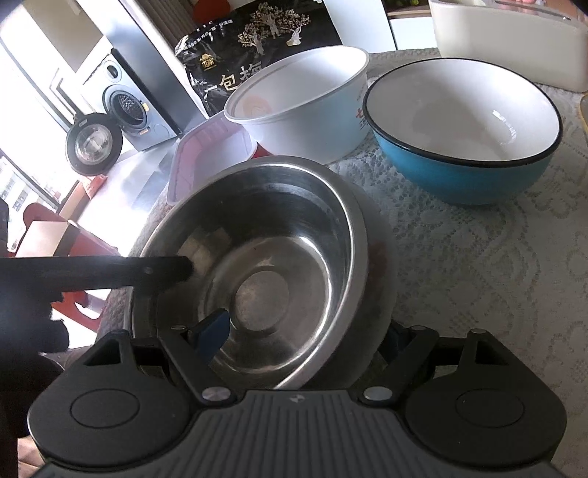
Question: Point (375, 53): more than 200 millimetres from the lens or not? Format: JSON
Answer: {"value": true}

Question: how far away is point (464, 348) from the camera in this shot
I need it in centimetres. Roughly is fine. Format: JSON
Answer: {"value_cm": 7}

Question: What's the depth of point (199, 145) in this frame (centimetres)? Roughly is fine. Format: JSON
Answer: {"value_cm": 38}

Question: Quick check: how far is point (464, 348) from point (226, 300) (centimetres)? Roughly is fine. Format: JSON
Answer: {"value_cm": 15}

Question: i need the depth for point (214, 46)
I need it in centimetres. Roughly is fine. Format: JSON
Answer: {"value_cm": 30}

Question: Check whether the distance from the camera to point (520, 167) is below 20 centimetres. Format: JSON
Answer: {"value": true}

